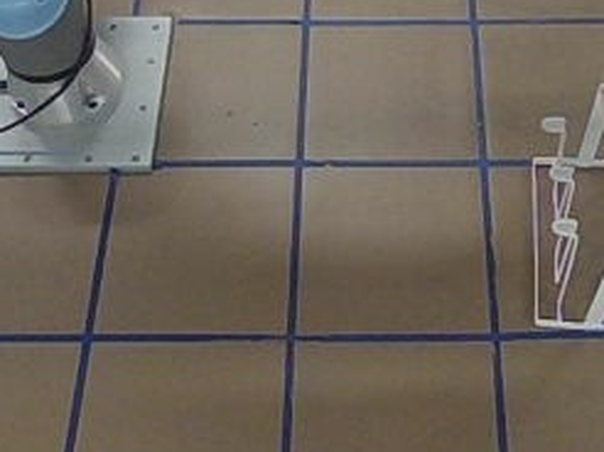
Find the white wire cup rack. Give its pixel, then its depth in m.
(592, 246), 1.109 m
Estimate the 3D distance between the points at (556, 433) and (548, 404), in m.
0.035
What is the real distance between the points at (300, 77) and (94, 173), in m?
0.302
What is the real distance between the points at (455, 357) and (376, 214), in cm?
21.0
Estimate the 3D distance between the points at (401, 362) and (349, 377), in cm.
6.2
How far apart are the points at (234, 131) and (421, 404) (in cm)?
44.5
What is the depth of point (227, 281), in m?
1.097
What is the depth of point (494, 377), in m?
1.036
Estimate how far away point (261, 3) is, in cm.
131.4
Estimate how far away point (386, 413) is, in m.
1.017
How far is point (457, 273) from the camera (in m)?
1.098
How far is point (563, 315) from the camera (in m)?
1.064
